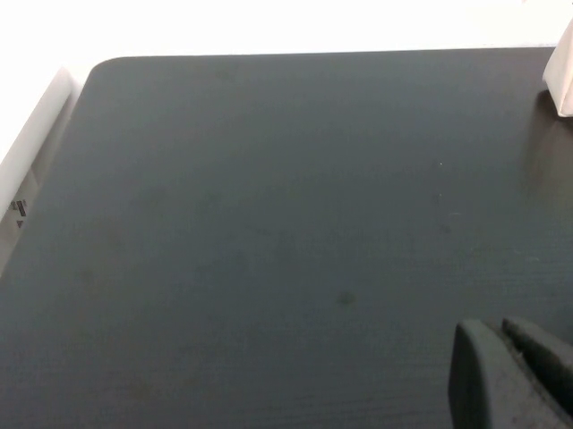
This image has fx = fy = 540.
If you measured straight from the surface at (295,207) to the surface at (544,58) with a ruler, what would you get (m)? Looks like 0.357 meters.
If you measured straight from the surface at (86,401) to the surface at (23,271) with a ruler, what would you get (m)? Looks like 0.113 meters.
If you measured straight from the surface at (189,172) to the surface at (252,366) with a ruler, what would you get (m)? Looks like 0.187 meters.
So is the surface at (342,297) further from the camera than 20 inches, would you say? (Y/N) N
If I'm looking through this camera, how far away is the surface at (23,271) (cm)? Maybe 34.5 centimeters.
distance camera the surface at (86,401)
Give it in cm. It's 27.5 centimeters away.
